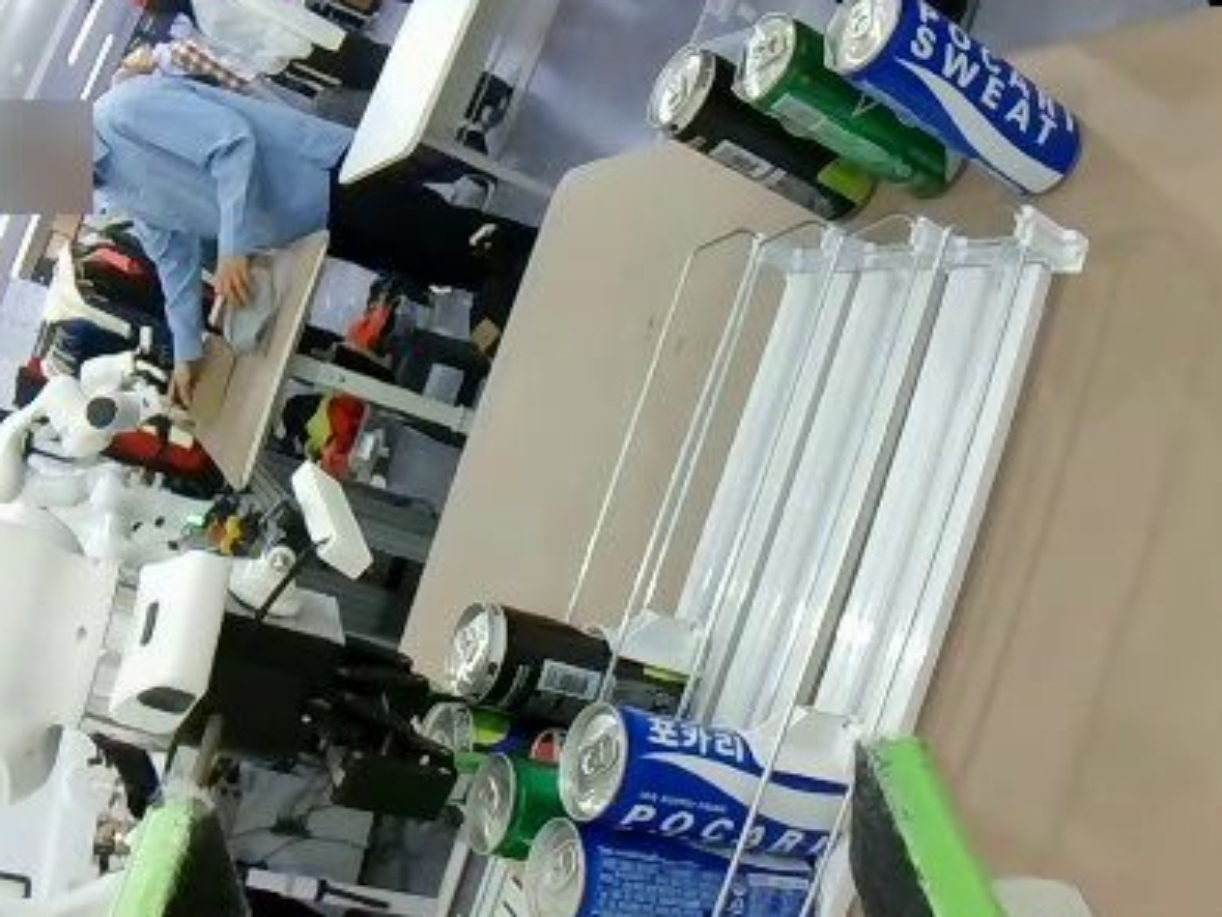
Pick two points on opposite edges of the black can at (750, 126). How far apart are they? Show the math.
Physical span ~ 14.0 cm
Endpoints: (661, 80), (871, 190)
Span in pixels = sqrt((871 - 661)**2 + (190 - 80)**2) = 237 px
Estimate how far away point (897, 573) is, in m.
0.549
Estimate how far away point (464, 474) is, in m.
1.120
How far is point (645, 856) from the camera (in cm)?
47.3
